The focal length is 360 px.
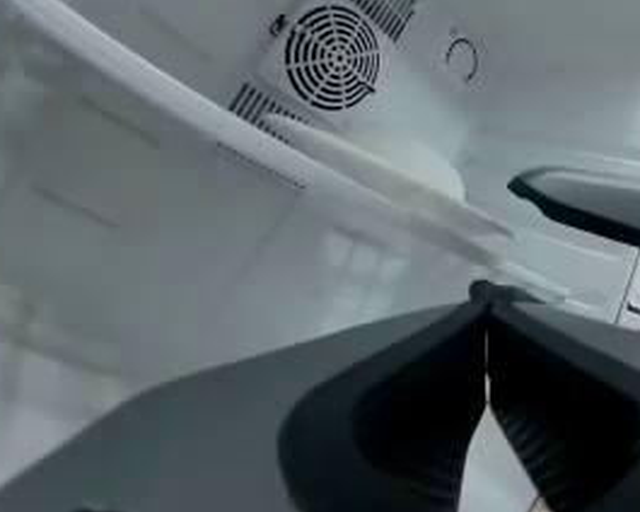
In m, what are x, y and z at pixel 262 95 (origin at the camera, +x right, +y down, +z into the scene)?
(-0.046, -0.108, 0.252)

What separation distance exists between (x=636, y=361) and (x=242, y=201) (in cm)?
26.1

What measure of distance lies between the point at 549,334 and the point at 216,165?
0.238 meters

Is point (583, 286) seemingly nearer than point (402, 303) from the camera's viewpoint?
Yes

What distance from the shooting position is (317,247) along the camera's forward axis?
1.073ft

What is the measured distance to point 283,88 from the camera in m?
0.254

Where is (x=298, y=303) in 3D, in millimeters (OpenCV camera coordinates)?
(-19, 40, 337)

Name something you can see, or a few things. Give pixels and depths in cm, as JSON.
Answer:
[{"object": "fan grille", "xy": [336, 56], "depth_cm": 25.9}]

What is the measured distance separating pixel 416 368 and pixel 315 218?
239mm

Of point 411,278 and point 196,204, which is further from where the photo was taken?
point 411,278

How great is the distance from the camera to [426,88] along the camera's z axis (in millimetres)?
309

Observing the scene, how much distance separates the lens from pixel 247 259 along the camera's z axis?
30.1cm

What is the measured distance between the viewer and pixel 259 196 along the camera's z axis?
0.288m

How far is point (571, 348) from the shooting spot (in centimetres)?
7.3

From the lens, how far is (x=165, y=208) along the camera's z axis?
260mm

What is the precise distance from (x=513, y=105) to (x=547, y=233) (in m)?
0.144

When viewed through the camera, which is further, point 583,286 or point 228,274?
point 228,274

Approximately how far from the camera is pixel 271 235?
0.304m
